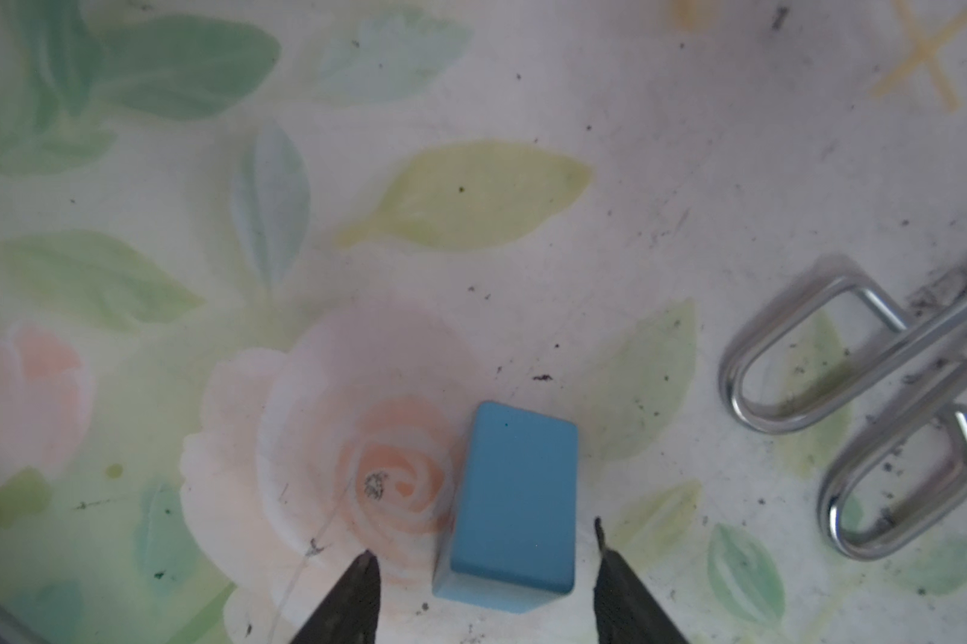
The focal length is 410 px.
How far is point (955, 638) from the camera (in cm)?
12.9
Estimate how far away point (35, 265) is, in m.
0.100
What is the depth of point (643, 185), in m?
0.106
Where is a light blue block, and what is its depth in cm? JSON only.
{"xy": [511, 506], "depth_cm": 9.5}
